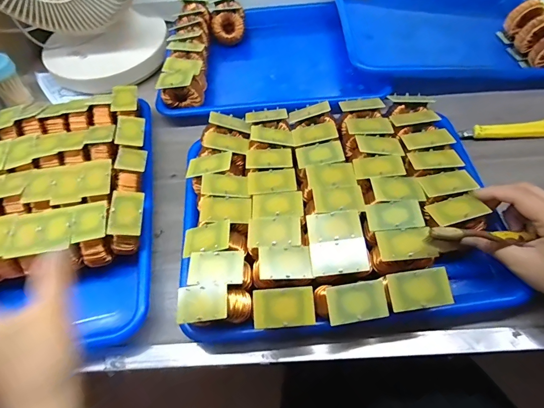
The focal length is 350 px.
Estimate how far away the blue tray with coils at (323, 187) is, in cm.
37.4
